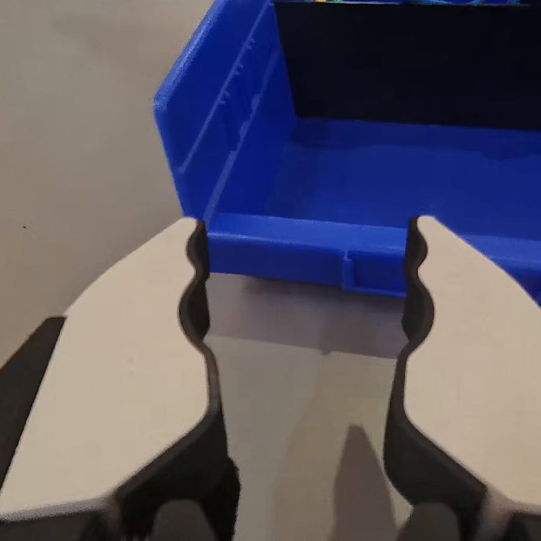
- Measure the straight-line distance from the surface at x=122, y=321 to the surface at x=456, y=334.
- Roughly 6.1 cm in a straight line.
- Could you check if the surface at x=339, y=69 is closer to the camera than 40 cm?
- Yes.
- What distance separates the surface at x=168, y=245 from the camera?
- 11.3 cm, roughly.
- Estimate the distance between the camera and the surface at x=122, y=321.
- Depth: 9.2 cm.
